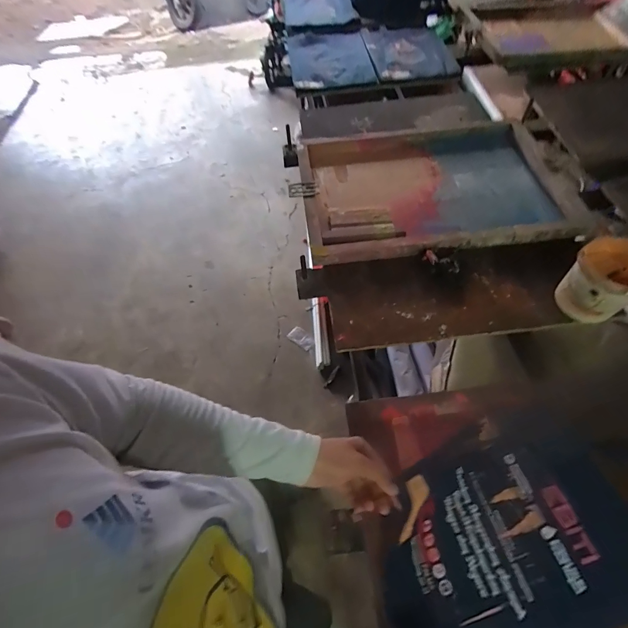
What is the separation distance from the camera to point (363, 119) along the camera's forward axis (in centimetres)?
117.1

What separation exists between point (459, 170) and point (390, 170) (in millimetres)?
204

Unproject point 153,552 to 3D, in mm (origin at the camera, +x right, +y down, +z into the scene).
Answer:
(-104, 155, 228)

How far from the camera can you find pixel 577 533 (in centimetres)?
52.6

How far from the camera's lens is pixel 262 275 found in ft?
6.47

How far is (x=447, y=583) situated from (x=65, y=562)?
514 mm

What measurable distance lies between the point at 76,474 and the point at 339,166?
1.01 m

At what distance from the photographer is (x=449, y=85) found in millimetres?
1383

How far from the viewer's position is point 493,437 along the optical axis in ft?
1.95

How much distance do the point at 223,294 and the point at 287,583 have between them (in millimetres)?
1304

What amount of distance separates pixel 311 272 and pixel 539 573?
66.1 centimetres

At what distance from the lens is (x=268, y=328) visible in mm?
1807

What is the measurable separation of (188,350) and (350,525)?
1.42 m

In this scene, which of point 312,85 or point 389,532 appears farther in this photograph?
point 312,85

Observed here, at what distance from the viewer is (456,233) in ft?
2.64

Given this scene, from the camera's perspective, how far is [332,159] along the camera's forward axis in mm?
1053

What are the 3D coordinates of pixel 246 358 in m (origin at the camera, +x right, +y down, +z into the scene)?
(-0.343, 0.224, 1.775)

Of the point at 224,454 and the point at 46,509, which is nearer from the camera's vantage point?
the point at 46,509

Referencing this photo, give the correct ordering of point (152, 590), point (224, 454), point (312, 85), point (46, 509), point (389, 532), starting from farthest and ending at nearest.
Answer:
point (312, 85) → point (389, 532) → point (224, 454) → point (152, 590) → point (46, 509)

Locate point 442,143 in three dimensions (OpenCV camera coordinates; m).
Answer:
(0.388, -0.516, 1.062)

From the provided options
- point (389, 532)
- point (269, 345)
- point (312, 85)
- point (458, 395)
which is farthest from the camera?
point (269, 345)

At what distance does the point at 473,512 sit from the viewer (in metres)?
0.54

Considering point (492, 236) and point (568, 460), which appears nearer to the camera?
point (568, 460)
